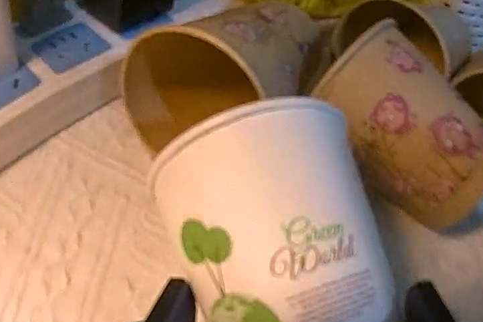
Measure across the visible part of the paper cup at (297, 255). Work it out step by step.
True size ≈ 5.5 cm
Edges: (193, 287), (378, 231)
Size in the image = √((378 - 193)² + (287 - 231)²) = 193 px
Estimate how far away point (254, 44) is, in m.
0.15
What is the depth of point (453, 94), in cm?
16.9
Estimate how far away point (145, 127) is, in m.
0.18
